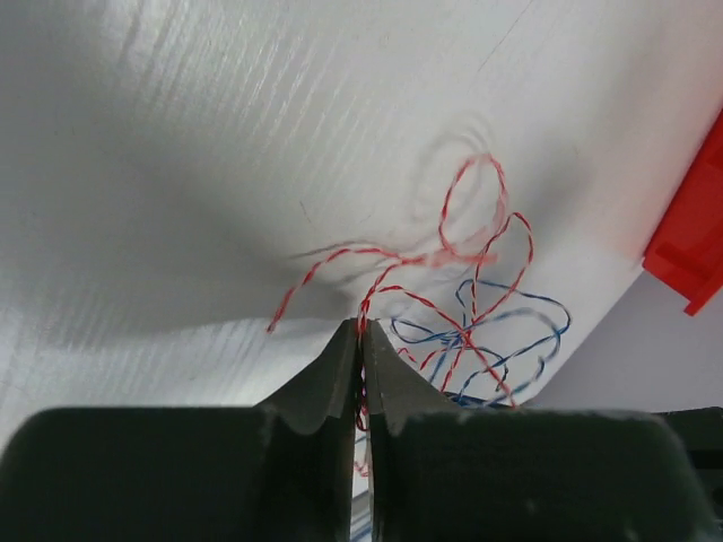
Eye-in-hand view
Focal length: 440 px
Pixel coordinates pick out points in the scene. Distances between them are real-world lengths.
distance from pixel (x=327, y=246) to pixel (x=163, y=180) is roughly 2.0 inches
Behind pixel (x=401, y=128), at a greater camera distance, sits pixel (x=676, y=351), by 20.4 inches.
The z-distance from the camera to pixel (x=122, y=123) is 2.8 inches.
